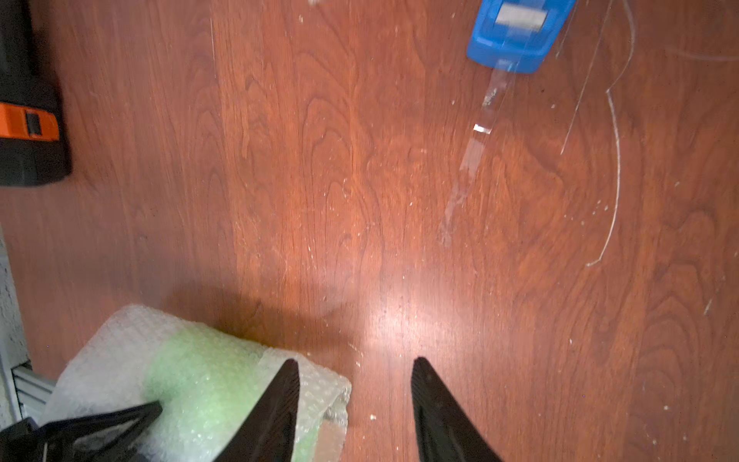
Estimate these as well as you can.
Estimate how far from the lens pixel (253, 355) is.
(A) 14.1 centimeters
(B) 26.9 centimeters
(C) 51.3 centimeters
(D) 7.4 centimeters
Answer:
B
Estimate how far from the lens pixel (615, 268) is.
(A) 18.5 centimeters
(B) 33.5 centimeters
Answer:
A
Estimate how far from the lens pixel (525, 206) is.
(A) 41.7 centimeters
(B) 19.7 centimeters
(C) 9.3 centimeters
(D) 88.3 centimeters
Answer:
B
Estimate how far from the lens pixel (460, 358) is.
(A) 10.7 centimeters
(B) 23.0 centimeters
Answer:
B
